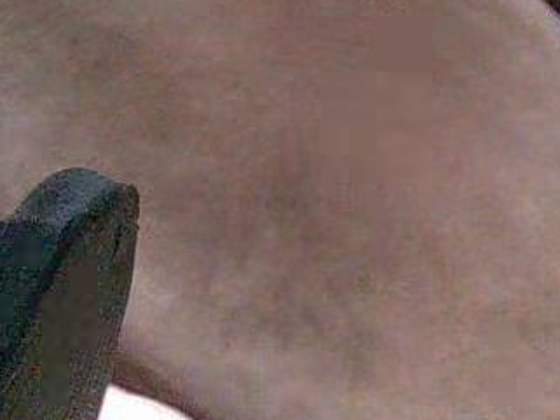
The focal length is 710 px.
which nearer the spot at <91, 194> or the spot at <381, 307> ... the spot at <91, 194>
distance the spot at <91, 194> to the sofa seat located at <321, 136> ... 13.1in
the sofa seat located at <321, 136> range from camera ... 16.4in
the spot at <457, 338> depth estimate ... 14.7in
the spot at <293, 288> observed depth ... 14.4in
